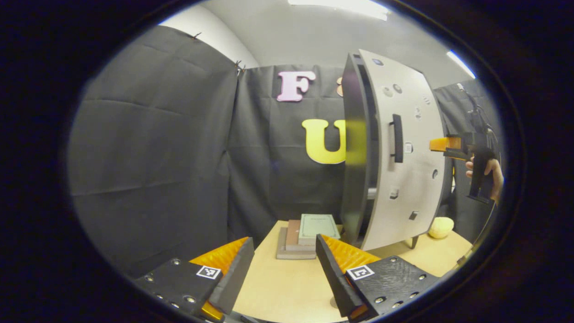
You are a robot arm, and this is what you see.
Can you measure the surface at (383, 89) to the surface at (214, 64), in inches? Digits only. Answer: 41.9
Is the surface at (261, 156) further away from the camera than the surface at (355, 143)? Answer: yes
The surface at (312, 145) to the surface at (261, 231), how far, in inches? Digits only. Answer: 32.0
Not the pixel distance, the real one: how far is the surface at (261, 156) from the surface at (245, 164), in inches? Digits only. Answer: 5.0
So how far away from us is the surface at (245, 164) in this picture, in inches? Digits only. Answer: 37.9
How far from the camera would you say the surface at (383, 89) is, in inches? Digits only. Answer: 14.4
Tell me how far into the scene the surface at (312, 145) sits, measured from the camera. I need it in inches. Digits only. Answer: 36.6
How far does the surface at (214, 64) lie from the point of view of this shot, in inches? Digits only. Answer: 29.2
